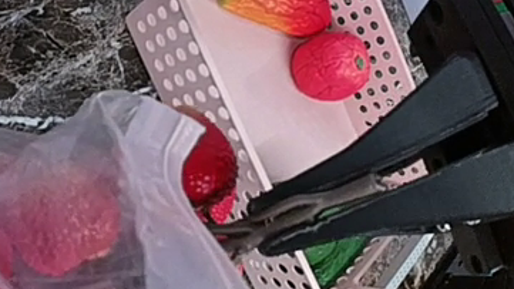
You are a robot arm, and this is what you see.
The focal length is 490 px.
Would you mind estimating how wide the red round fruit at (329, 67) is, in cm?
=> I'd put it at 7.0 cm.
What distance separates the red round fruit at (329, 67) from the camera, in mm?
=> Close to 412 mm.
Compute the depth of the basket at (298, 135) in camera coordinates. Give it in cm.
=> It's roughly 43.7 cm from the lens.
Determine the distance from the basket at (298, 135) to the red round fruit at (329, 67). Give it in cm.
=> Estimated: 7.0 cm.
